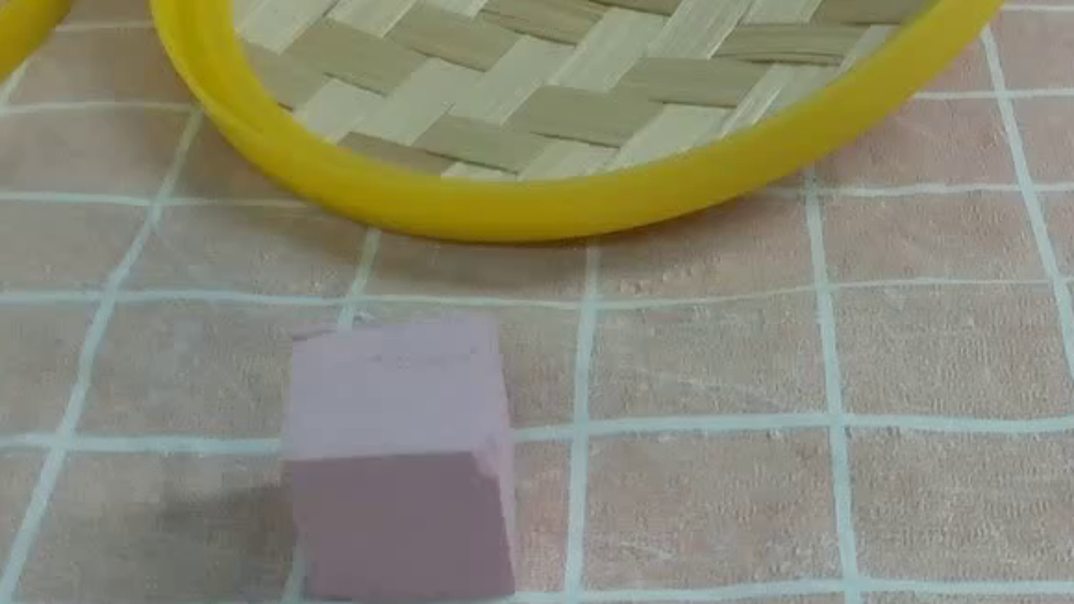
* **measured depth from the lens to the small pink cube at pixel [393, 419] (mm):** 270
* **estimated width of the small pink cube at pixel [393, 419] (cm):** 3.5
